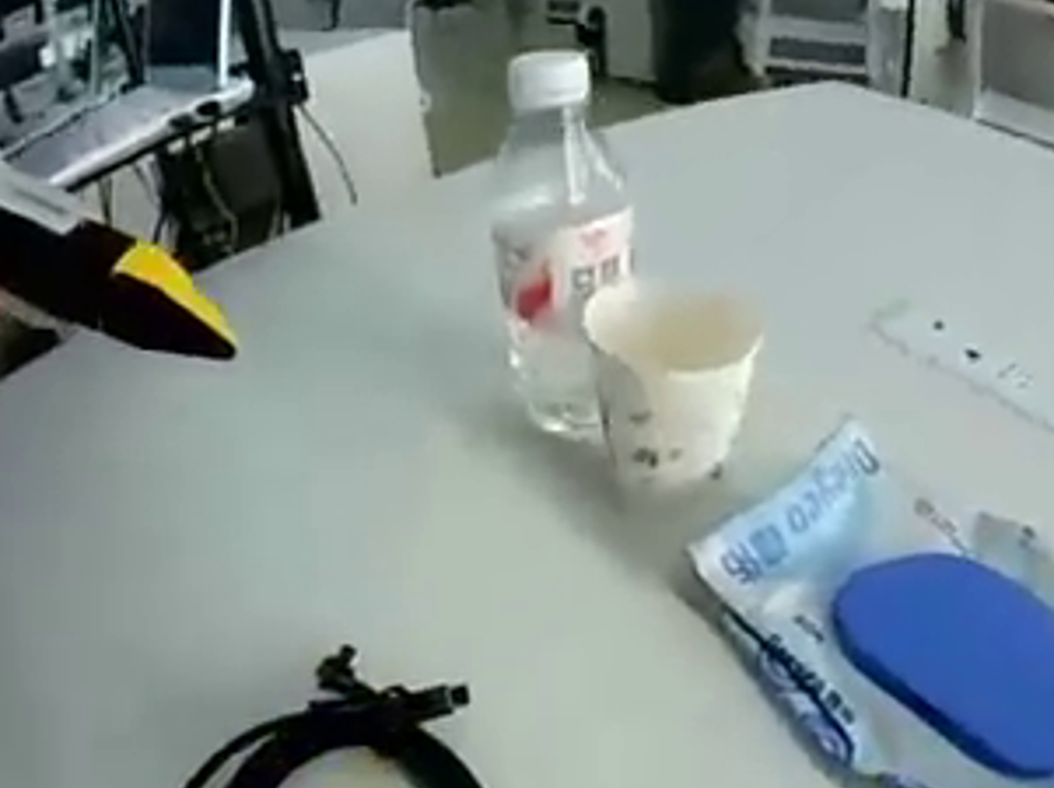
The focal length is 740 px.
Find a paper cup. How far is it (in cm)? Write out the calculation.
Pixel: (681, 397)
Endpoints: (597, 395), (752, 366)
Size in pixels = √((752 - 597)² + (395 - 366)²) = 158 px
Real size ≈ 5.8 cm
Depth = focal length · real size / size in pixels = 740 · 5.8 / 158 = 27.2 cm
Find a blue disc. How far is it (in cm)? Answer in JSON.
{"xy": [936, 632], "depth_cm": 23.6}
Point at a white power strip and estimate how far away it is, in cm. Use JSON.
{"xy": [922, 334], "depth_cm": 39.5}
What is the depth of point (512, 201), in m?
0.28
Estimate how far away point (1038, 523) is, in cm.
28.4
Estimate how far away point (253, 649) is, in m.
0.27
